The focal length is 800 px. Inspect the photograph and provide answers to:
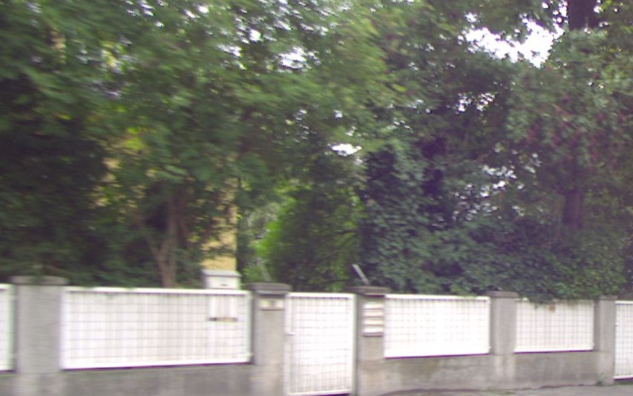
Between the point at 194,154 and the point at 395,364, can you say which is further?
the point at 395,364

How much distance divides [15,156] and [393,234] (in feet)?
17.2

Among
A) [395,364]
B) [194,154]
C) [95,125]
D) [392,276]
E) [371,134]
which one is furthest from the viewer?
[392,276]

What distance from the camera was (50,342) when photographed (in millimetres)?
9357

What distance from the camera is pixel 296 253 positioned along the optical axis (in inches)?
535

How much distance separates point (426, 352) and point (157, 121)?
5257 mm

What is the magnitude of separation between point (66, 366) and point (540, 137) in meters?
7.40

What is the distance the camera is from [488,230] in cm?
1305

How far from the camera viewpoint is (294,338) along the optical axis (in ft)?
36.2

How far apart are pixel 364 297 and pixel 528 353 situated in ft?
11.2

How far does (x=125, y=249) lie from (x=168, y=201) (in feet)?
2.90

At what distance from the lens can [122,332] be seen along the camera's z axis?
9940mm

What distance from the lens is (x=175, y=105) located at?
886 centimetres

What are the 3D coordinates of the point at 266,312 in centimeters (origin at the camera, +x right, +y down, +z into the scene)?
(-62, 144, 1070)

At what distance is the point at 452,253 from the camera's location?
41.8ft

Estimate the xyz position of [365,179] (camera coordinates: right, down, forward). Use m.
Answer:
(0.78, -0.27, 12.51)

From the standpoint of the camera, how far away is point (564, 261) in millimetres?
13787

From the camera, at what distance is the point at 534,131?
11.5m

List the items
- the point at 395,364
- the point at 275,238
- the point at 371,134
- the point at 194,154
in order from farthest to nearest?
the point at 275,238 > the point at 395,364 > the point at 371,134 > the point at 194,154

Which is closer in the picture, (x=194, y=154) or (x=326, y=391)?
(x=194, y=154)

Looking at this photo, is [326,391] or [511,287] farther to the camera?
[511,287]

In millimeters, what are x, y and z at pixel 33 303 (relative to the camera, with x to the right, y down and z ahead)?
(-3017, 1133, 9329)

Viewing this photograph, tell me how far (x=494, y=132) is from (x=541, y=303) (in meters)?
2.94
